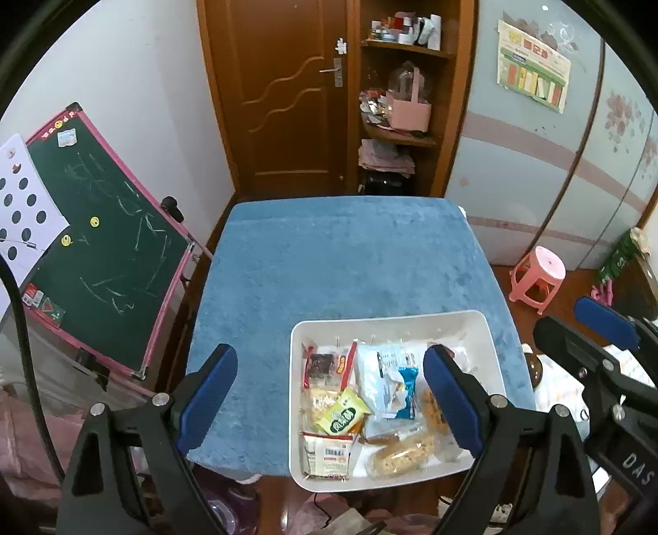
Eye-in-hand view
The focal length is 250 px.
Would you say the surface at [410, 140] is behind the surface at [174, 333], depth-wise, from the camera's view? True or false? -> False
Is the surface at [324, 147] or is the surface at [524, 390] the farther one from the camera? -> The surface at [324, 147]
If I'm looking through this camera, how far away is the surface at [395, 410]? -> Roughly 30.7 cm
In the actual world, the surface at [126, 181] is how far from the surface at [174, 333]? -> Roughly 81.2 cm
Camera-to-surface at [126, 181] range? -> Roughly 53.1 cm
